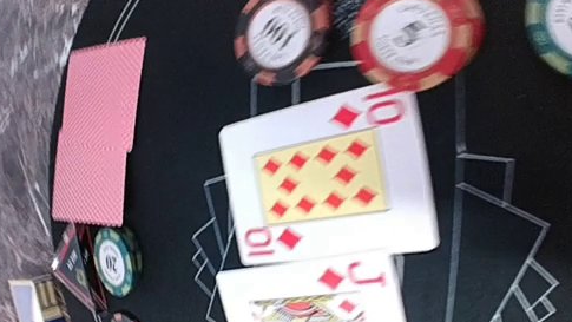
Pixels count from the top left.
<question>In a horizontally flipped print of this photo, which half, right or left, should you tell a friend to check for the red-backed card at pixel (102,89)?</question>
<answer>Right</answer>
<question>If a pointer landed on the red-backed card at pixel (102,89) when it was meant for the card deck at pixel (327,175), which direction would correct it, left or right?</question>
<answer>Right</answer>
